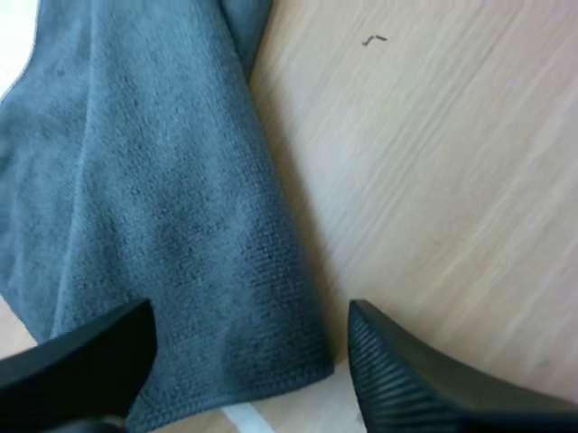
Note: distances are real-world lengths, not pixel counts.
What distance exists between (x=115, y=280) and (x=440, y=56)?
0.156 meters

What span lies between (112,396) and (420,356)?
0.253ft

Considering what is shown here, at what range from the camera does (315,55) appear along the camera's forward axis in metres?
0.148

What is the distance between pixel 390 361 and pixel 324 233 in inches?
2.57

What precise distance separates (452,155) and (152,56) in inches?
5.68

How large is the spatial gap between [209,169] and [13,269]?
177mm

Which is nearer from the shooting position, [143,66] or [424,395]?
[424,395]

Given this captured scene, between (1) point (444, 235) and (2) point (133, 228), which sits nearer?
(1) point (444, 235)

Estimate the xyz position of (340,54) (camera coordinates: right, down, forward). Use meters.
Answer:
(0.020, -0.067, 0.142)

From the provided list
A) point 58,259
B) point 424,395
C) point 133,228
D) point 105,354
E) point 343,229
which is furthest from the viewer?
point 58,259

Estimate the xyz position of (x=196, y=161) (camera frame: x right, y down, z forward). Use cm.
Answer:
(-4.0, -2.4, 14.8)

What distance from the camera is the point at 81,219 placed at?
15.8 centimetres

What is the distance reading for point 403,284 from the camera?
0.120 metres

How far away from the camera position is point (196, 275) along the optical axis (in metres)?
0.143

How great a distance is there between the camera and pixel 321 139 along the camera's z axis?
0.141 metres

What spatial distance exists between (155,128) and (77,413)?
119 mm

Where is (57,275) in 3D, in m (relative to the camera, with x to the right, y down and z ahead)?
(-0.136, 0.033, 0.201)

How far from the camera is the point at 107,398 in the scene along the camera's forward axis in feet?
0.288

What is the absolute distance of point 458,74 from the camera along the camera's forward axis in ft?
0.393

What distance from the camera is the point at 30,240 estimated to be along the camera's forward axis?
22.1 cm

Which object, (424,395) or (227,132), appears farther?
(227,132)

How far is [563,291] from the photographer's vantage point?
99 mm

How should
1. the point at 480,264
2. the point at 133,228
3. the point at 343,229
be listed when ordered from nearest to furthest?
the point at 480,264 < the point at 343,229 < the point at 133,228
